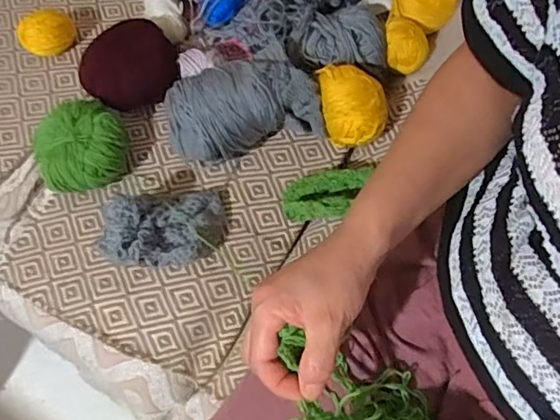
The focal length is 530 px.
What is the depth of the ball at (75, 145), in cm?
55.3
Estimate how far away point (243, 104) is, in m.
0.527
